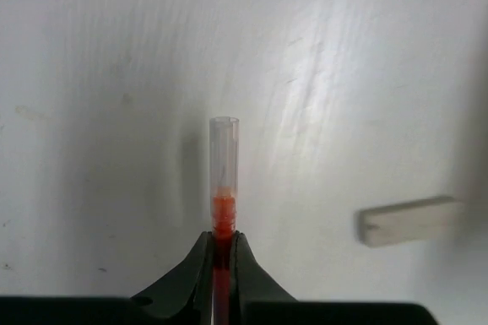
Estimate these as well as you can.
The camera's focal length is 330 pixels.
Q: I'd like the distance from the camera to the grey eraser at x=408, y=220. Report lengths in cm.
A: 18.8 cm
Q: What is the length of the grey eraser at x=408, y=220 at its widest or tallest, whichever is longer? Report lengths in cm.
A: 6.0 cm
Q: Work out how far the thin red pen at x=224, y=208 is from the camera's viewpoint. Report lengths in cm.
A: 13.8 cm
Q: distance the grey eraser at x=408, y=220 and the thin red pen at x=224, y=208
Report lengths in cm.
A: 11.5 cm
